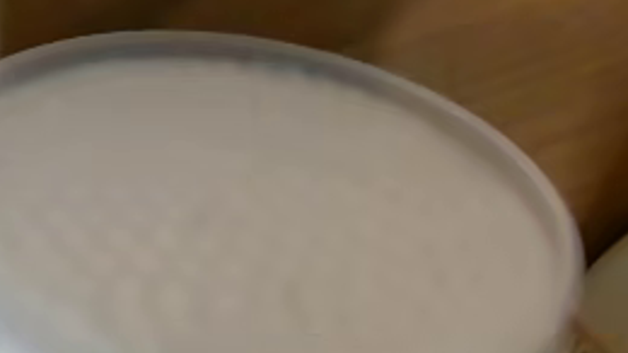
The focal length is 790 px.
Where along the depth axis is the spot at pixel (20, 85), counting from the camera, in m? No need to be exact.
0.12 meters.

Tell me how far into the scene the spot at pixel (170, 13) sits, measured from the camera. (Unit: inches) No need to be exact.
5 inches.

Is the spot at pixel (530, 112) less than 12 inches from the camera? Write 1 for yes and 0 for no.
1

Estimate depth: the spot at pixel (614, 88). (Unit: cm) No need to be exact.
15 centimeters.

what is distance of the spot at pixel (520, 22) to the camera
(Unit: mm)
140 millimeters.

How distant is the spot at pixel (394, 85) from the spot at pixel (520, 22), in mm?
23 millimeters.

